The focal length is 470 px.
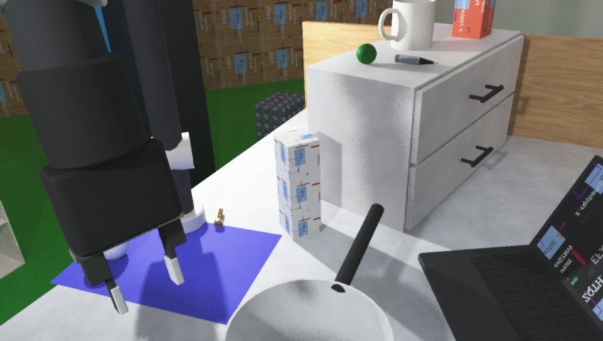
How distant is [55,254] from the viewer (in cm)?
207.7

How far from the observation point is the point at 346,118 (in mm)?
901

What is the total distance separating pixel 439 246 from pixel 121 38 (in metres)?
1.510

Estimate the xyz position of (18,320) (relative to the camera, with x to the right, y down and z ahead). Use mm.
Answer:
(-450, 240, 746)

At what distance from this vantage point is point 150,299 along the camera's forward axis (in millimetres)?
778

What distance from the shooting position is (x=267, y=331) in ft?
2.137

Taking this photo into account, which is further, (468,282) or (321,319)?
(468,282)

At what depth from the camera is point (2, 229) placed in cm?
197.8

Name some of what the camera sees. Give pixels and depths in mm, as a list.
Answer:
- mug (410, 24): 977 mm
- bolt (219, 220): 946 mm
- marker (412, 60): 897 mm
- ball (366, 53): 894 mm

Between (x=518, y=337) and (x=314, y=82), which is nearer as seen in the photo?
(x=518, y=337)

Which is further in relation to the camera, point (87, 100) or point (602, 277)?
point (602, 277)

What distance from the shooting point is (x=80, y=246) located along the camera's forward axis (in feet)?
1.087

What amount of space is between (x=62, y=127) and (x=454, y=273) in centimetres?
66.8

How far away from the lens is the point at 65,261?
6.675 ft

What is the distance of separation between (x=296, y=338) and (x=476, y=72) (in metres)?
0.627

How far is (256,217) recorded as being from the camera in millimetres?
986

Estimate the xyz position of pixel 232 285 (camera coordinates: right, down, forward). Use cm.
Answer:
(-11.9, 19.7, 80.1)

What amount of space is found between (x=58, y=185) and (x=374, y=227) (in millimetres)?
488
